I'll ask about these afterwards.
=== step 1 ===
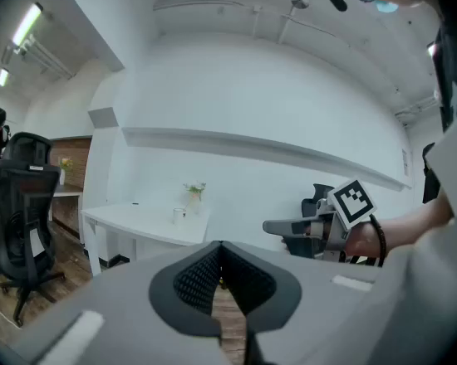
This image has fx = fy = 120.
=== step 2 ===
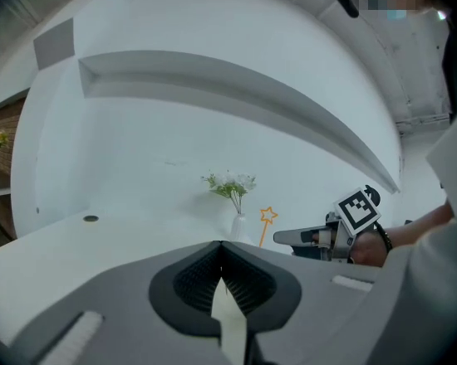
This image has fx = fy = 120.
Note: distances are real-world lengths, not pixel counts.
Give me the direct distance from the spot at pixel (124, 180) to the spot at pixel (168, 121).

33.2cm

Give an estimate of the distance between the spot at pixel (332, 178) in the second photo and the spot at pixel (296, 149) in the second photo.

41.8cm

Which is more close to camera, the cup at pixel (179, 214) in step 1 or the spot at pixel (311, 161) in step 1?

The cup at pixel (179, 214) in step 1

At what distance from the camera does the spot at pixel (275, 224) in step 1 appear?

22.0cm

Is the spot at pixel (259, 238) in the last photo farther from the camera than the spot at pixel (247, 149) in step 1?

No

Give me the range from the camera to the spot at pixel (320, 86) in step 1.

109.5cm

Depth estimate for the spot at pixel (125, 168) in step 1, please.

108.5cm

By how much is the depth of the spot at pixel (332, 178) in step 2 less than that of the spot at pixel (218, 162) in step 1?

36.4cm

